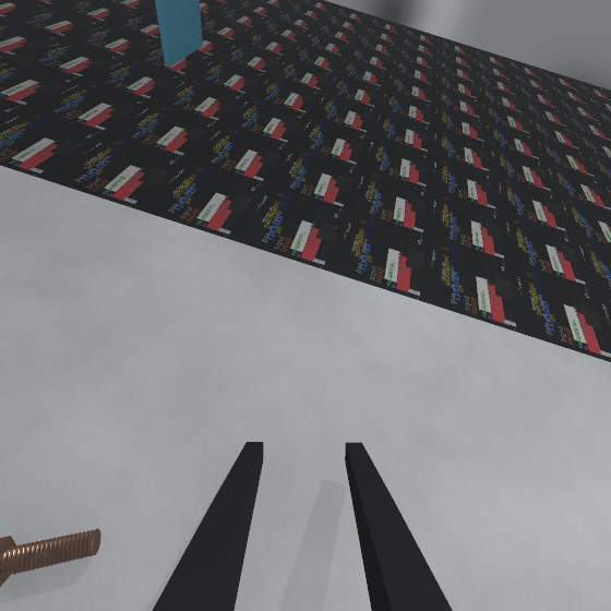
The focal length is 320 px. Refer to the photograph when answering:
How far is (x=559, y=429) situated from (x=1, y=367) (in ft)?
0.928

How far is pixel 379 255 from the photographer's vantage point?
4.036 feet

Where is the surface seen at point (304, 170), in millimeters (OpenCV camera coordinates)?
(-3, -629, 1471)

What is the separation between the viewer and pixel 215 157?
140.6cm

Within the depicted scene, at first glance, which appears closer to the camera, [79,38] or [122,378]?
[122,378]

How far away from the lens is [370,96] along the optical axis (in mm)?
2096

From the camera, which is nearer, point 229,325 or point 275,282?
point 229,325

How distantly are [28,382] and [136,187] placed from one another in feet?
4.222

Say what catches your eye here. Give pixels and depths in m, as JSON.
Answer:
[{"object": "bolt", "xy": [46, 552], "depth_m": 0.104}]

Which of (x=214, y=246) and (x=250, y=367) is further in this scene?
(x=214, y=246)

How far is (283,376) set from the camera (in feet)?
0.537

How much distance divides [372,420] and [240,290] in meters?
0.104

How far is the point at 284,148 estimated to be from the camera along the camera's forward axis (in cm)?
154.6

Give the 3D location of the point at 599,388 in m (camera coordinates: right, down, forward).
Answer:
(0.182, 0.052, 0.195)

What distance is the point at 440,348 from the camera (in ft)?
0.628

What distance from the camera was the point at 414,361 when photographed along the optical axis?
183 millimetres

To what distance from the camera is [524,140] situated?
7.005ft

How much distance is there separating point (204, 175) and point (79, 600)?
55.97 inches
